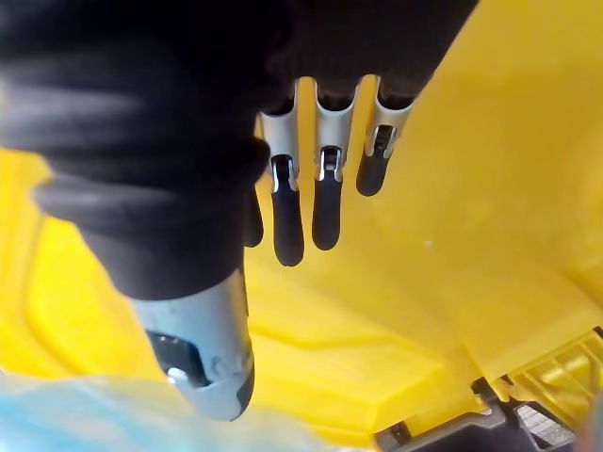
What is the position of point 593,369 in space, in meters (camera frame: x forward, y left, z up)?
(0.195, -0.211, -0.093)

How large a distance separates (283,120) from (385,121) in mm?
38

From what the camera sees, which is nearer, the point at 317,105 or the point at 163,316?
the point at 163,316

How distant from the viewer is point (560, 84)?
0.157 m

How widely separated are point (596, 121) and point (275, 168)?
0.640ft

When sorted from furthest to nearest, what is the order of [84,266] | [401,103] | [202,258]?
[84,266] → [401,103] → [202,258]

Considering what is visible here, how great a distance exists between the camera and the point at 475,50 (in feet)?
0.476

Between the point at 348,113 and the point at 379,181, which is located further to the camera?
the point at 379,181

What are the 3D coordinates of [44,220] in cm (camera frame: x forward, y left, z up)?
(12.6, 11.1, 0.7)

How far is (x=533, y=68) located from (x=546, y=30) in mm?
18

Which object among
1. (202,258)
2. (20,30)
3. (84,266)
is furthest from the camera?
(84,266)

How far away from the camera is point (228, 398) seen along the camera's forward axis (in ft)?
0.252

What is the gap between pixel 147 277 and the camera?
5.8 centimetres

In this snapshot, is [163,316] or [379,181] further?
[379,181]

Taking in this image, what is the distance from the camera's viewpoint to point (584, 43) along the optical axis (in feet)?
0.479

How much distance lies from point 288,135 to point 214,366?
8.3 cm

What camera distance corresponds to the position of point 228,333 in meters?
0.069

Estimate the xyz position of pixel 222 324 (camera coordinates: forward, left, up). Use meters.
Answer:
(0.067, 0.017, -0.020)

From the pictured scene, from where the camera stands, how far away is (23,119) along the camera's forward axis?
0.134 feet

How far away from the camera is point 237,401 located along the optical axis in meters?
0.079

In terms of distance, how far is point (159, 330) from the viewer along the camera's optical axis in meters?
0.064

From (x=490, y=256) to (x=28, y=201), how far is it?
30.7cm

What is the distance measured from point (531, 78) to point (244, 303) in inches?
7.76
